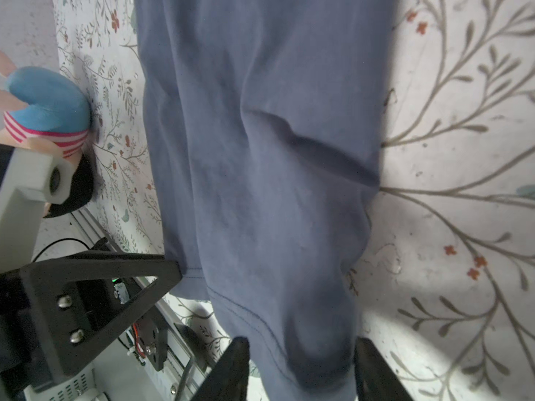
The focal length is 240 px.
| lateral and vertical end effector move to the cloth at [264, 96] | 1.8 centimetres left and 8.3 centimetres up |
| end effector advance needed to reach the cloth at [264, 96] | 6.1 centimetres |
